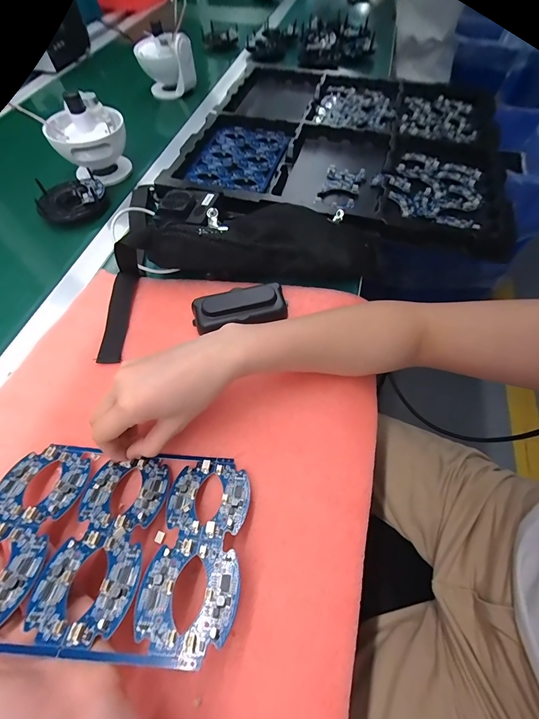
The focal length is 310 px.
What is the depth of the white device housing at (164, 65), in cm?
68.7
